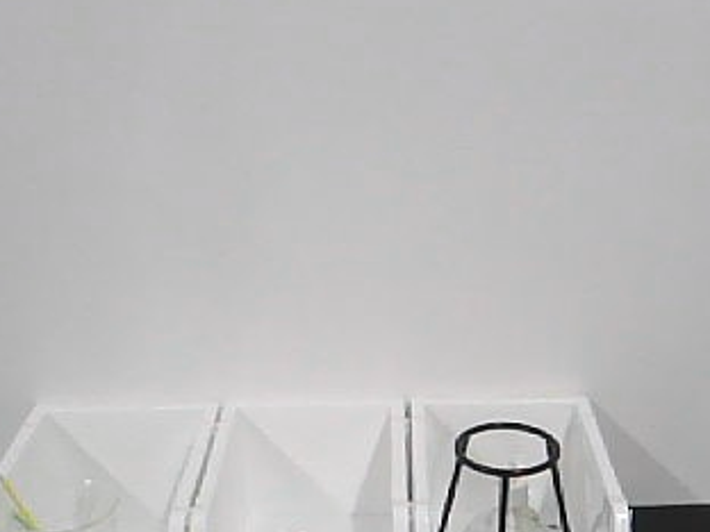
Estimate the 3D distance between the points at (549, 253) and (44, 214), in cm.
40.4
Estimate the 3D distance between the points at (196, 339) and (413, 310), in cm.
18.1
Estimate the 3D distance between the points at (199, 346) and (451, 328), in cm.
21.1
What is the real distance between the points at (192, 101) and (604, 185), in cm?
32.7
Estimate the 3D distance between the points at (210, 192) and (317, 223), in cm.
8.7
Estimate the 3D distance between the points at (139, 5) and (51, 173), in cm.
14.9
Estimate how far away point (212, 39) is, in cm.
83.5
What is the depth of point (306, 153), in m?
0.87
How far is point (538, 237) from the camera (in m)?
0.91
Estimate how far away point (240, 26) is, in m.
0.83
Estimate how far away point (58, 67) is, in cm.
84.5
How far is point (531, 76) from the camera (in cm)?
85.7
